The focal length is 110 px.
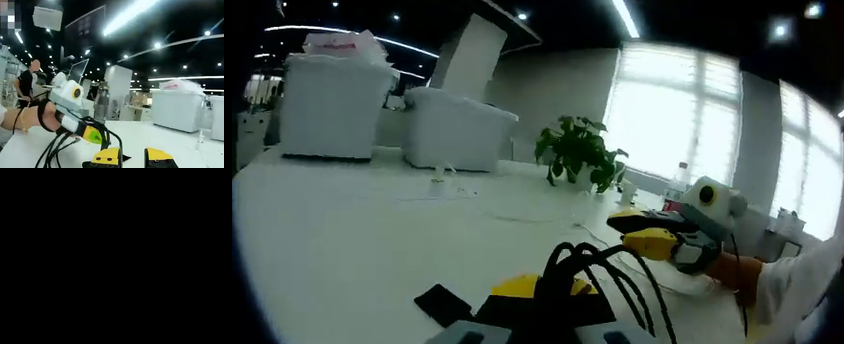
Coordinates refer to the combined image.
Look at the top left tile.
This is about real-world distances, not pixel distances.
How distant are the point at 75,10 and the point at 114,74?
12.166 ft

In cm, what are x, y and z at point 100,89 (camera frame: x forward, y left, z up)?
(59.6, 5.9, -2.9)

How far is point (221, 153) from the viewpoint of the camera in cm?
17.8

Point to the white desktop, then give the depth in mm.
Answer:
(173,139), 422 mm

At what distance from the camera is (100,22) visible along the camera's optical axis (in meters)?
0.773

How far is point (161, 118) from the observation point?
73.6 cm

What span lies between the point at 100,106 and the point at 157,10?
8.414 ft

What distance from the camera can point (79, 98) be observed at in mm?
271

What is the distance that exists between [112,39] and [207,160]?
4071 mm

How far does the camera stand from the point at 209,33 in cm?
159.9

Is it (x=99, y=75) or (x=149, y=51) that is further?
(x=99, y=75)

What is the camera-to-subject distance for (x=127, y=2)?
1.876 metres

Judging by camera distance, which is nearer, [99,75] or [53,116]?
[53,116]

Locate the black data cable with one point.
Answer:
(56, 152)

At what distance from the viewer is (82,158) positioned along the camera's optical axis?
0.711ft

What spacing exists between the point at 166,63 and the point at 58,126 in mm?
4794

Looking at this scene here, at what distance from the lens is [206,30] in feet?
5.753

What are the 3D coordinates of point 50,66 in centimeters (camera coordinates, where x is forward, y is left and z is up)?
(566.9, 363.6, 109.5)
